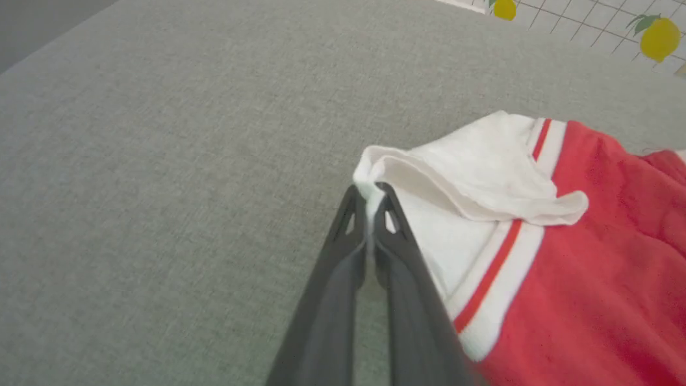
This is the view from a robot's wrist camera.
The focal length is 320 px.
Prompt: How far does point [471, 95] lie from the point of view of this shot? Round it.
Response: Approx. 8 inches.

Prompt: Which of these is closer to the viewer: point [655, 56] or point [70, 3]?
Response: Point [655, 56].

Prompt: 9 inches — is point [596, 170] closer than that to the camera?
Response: Yep.

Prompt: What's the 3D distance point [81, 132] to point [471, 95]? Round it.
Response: Approx. 10 inches.

